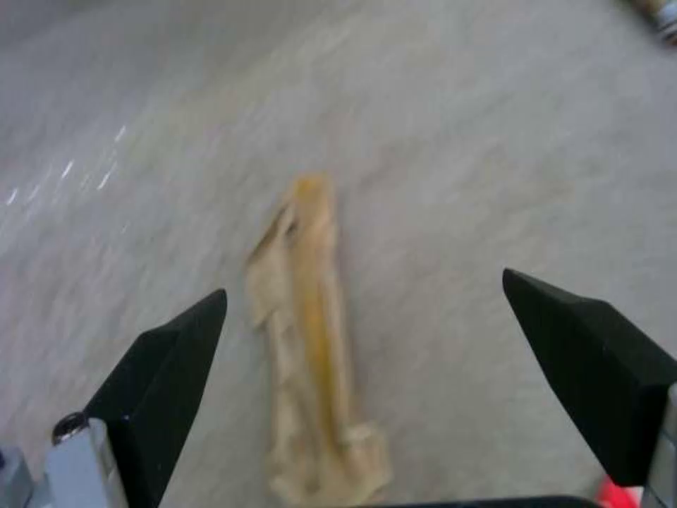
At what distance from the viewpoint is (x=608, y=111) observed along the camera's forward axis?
0.346 m

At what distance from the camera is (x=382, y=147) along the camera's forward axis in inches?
12.41

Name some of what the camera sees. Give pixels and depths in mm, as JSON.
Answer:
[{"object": "crumpled tan paper", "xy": [314, 339], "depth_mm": 233}]

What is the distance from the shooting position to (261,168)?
0.300 m

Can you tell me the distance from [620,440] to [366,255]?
8.14 inches

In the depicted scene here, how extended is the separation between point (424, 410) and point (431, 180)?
0.146 m

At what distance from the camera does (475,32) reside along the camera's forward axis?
37.4cm

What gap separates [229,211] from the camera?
0.284m

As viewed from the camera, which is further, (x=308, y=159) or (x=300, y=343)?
(x=308, y=159)

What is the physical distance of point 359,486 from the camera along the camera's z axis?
21.0 cm

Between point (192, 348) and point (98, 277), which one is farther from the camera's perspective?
point (98, 277)

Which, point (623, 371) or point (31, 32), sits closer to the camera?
point (623, 371)

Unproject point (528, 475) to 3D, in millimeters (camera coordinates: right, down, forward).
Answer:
(126, 113, 230)

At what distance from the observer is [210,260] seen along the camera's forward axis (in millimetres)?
269

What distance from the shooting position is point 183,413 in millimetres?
92

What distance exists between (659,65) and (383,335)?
38.6cm

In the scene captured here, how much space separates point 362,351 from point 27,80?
35.6cm

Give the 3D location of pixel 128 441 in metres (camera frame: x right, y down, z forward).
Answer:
(-0.043, 0.030, 0.071)
